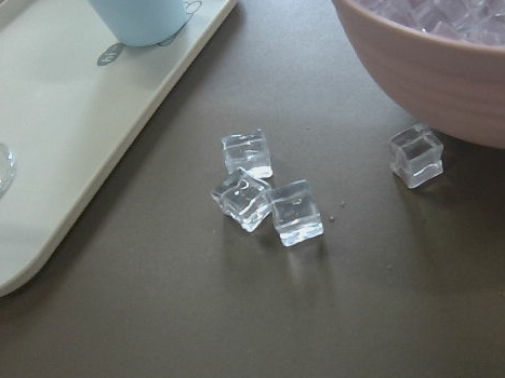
grip width for the ice at pixel (416, 148): 2.9 cm
the ice at pixel (416, 148) camera range: 24.7 cm
